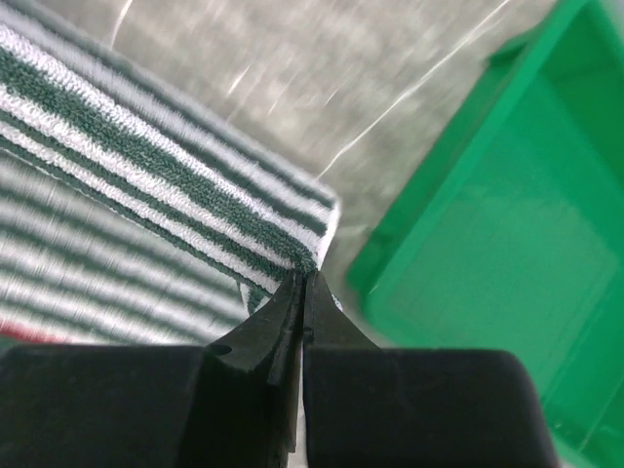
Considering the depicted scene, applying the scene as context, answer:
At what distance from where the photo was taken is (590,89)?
0.906 feet

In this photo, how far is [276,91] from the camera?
22.8cm

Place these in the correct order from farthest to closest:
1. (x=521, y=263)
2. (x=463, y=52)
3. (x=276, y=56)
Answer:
(x=521, y=263)
(x=463, y=52)
(x=276, y=56)

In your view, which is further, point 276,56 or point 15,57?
point 276,56

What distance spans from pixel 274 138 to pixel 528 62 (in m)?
0.155

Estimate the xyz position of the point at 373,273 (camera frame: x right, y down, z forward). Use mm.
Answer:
(29, 22, 208)

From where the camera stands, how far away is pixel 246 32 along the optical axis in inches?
8.53

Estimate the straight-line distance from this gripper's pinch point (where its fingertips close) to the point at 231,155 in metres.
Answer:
0.094

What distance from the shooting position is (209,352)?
3.6 centimetres

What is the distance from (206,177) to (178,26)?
0.084 metres

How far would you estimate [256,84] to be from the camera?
0.223m

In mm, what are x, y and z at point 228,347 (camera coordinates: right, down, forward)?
(-18, 23, 76)

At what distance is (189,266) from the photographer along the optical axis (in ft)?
0.725

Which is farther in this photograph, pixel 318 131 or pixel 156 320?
pixel 318 131

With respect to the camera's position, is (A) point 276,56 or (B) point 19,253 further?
(A) point 276,56

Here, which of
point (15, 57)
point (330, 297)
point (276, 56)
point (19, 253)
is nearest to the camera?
point (330, 297)

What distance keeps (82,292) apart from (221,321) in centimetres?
7.7

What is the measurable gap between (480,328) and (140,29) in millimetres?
314

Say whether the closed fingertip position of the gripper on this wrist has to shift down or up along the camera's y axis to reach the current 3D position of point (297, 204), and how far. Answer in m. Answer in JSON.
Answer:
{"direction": "up", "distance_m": 0.034}

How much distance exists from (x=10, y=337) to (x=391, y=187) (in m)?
0.237

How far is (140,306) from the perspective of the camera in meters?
0.216

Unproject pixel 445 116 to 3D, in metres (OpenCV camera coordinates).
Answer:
(0.090, -0.083, 0.274)

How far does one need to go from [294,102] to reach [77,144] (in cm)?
11.9

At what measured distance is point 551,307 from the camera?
0.342 metres

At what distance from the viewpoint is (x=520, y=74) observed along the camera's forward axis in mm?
218

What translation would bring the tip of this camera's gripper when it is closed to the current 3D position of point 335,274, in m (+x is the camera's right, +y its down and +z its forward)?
(0.016, 0.010, 0.111)

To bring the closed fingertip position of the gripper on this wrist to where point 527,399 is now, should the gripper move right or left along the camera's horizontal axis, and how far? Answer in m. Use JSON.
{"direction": "right", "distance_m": 0.022}
